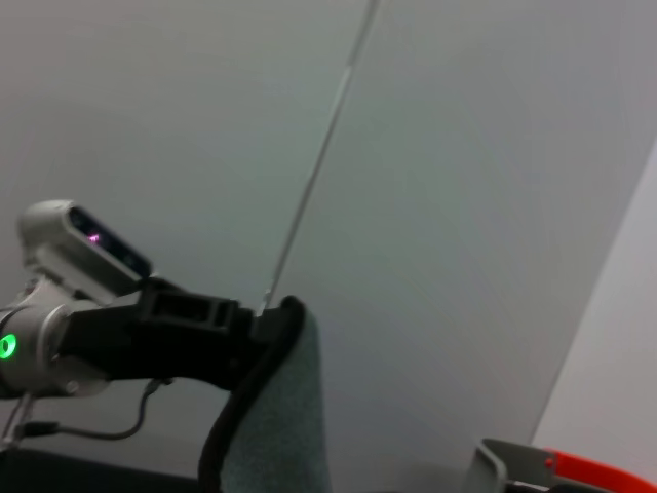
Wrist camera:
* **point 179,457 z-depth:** 68.3 cm
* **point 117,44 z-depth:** 59.7 cm
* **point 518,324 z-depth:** 76.4 cm
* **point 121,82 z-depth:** 60.2 cm
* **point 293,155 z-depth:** 65.4 cm
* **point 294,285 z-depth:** 67.7 cm
